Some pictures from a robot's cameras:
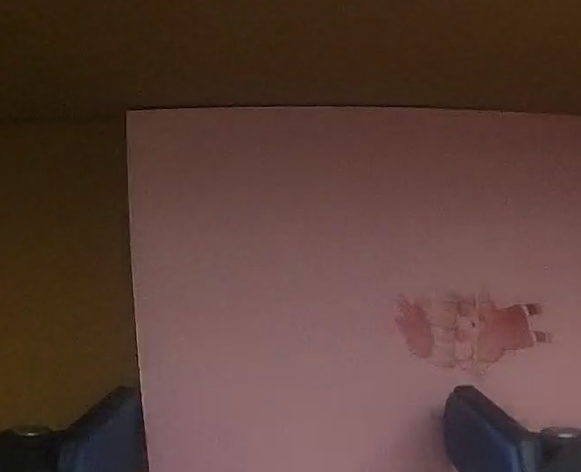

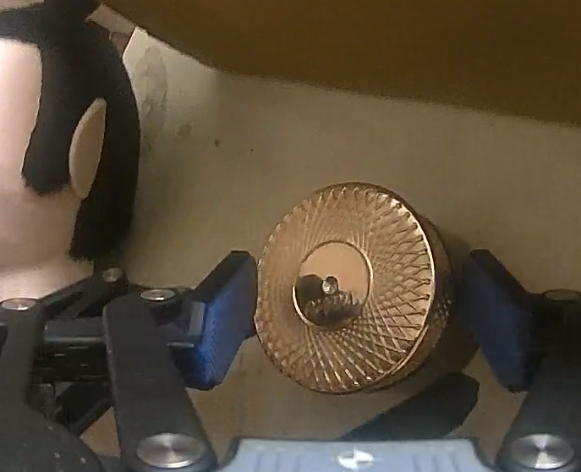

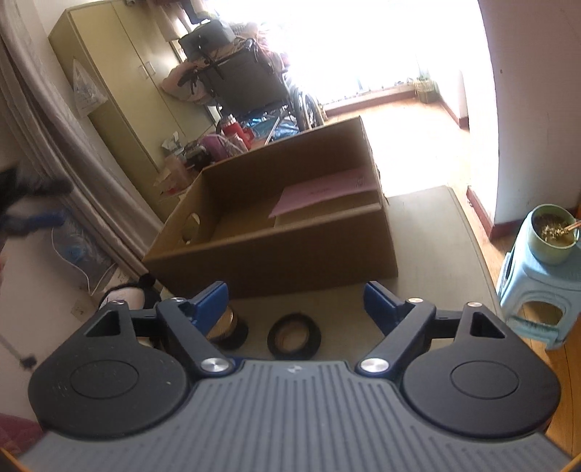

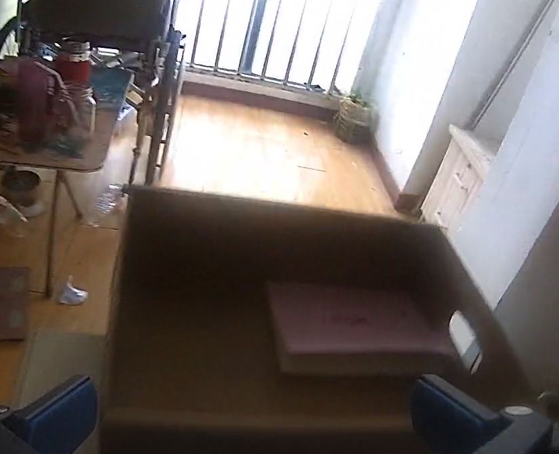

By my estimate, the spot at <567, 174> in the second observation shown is 7.9 inches from the camera.
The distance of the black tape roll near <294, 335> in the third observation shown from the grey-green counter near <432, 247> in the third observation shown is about 8.6 inches.
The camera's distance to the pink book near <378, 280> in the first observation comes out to 6.4 inches.
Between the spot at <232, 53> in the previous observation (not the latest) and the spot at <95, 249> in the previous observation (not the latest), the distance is 51.4 inches.
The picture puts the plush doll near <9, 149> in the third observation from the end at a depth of 9.4 inches.
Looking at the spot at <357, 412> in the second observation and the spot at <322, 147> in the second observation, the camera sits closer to the spot at <357, 412> in the second observation.
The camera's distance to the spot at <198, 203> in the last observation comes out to 19.7 inches.
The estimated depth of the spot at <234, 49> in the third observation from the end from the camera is 10.2 inches.
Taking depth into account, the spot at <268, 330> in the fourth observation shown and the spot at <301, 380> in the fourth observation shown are 2.7 inches apart.
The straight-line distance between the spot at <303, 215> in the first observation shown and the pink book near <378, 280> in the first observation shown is 1.0 inches.
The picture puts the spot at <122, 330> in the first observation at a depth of 5.9 inches.
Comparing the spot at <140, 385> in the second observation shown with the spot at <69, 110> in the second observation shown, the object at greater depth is the spot at <69, 110> in the second observation shown.
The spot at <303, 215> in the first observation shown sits 6.4 inches from the camera.
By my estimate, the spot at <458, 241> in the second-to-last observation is 12.8 inches from the camera.
